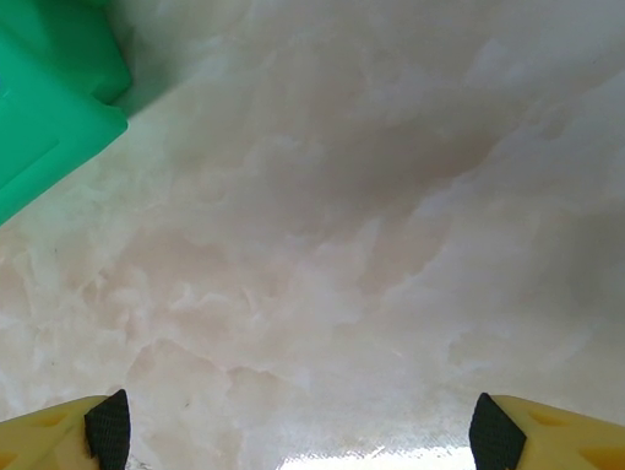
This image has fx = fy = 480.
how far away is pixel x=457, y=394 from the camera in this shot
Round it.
13 centimeters

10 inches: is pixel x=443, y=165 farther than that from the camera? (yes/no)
No

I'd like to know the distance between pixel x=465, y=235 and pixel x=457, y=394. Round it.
4 centimeters

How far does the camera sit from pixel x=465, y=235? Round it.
12 centimeters

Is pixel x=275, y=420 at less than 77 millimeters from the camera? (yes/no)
No

